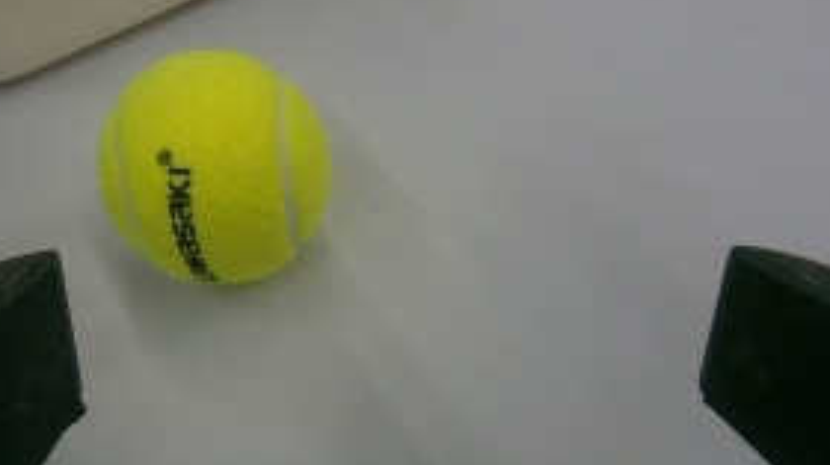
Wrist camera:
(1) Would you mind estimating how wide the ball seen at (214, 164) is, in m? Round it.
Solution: 0.06
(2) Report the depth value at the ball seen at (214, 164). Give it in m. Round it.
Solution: 0.16
